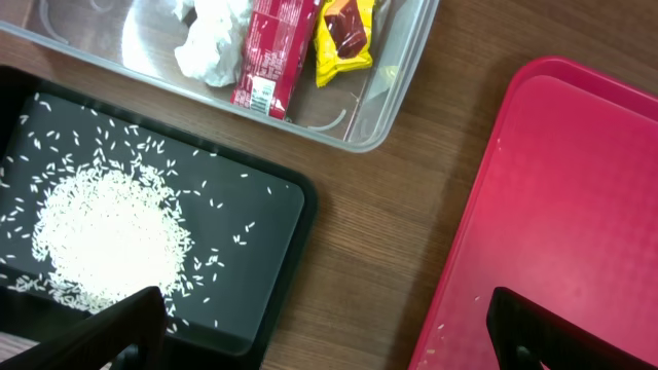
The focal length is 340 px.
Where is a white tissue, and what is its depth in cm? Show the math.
Location: (209, 57)
Endpoints: (188, 34), (242, 45)
Span in pixels = √((242 - 188)² + (45 - 34)²) = 55 px
True span ≈ 3.9 cm
Distance from the camera = focal length · true span / span in pixels = 340 · 3.9 / 55 = 24.1 cm
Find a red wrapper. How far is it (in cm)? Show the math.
Location: (282, 26)
Endpoints: (245, 46), (302, 60)
Span in pixels = √((302 - 245)² + (60 - 46)²) = 59 px
True span ≈ 4.5 cm
Distance from the camera = focal length · true span / span in pixels = 340 · 4.5 / 59 = 25.9 cm
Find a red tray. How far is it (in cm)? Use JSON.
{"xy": [556, 239], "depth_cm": 32.9}
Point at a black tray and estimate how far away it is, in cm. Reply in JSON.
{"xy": [204, 347], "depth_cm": 29.2}
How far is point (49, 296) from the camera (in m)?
0.28
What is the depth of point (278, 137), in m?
0.30
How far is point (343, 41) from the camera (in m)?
0.27
